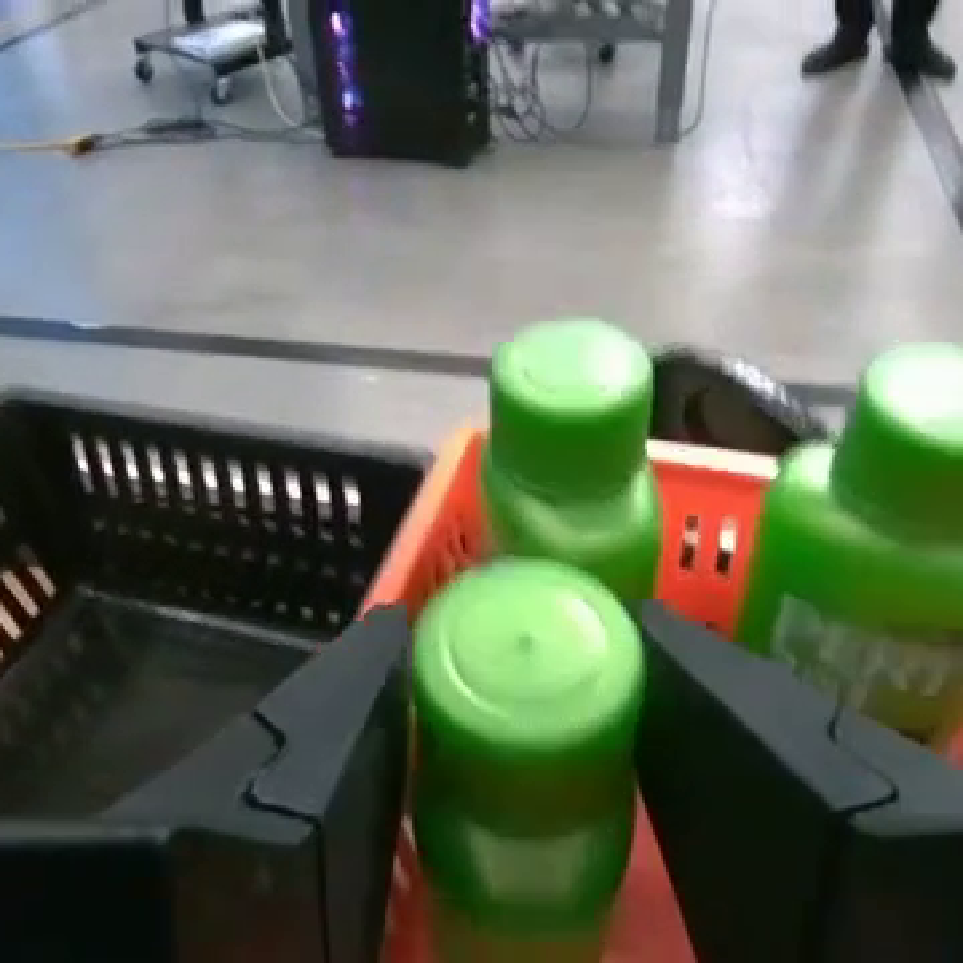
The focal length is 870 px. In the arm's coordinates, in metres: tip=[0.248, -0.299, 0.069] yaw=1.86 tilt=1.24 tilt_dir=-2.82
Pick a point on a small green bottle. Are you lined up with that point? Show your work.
Small green bottle: at (525, 664)
Spot straight below the gripper: (526, 627)
Error right in the image ≈ -0.001 m
Error up in the image ≈ -0.016 m
Image right, in the arm's axes = (cos(yaw), sin(yaw)) = (cos(1.86), sin(1.86)) = (-0.285, 0.958)
Image up, in the arm's axes = (-sin(yaw), cos(yaw)) = (-0.958, -0.285)
Move = error right × image right + error up × image up = -0.001 × (-0.285, 0.958) + (-0.016) × (-0.958, -0.285) = (0.016, 0.004) m
New position = tip + move = (0.248, -0.299) + (0.016, 0.004) = (0.264, -0.295) m
Length of the move = √(0.016² + 0.004²) = 0.016 m
Lined up (within 0.02 m)? 0.016 < 0.02, so yes
